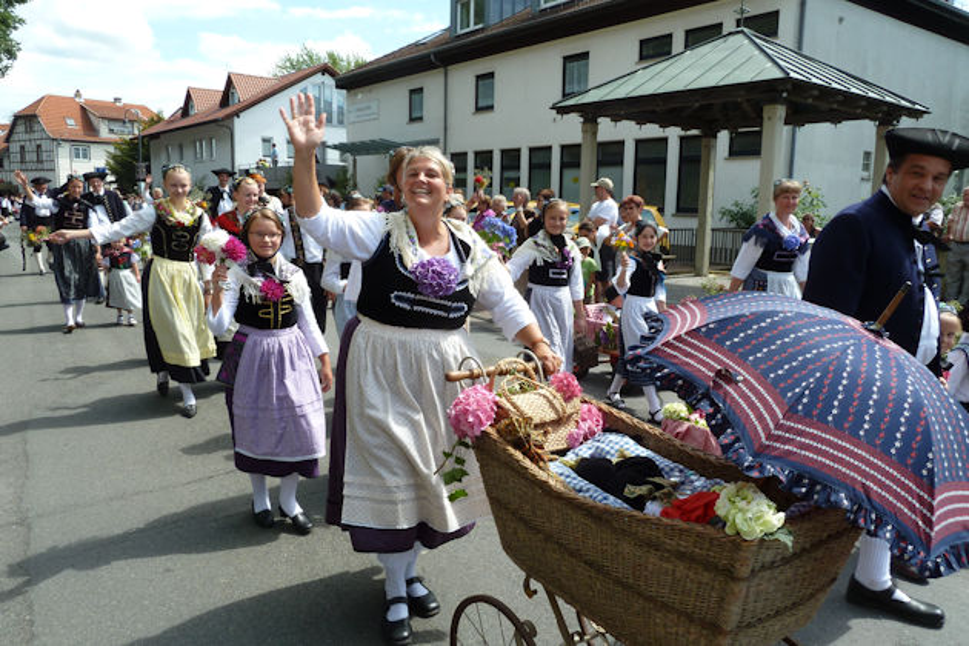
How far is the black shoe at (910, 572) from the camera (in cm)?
390.2
